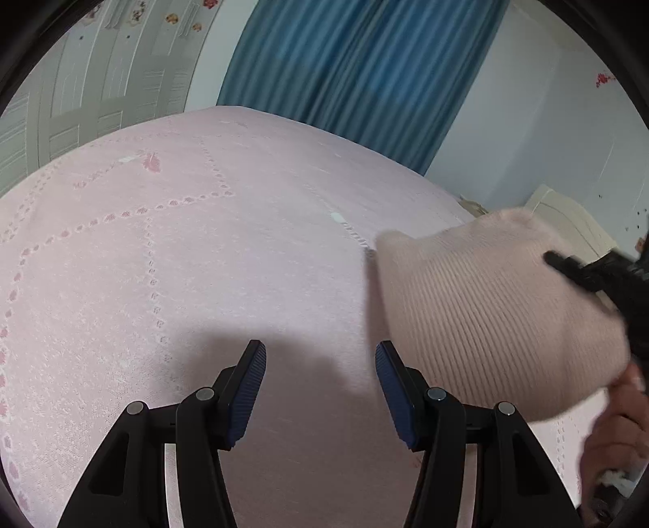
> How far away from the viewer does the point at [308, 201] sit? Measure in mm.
463 mm
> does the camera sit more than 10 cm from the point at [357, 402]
yes
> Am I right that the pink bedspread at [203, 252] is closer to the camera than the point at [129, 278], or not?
no
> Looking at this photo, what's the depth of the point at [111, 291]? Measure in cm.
18.1 cm
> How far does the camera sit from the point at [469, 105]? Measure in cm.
140.5 cm
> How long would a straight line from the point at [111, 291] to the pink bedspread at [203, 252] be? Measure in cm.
11.7 cm
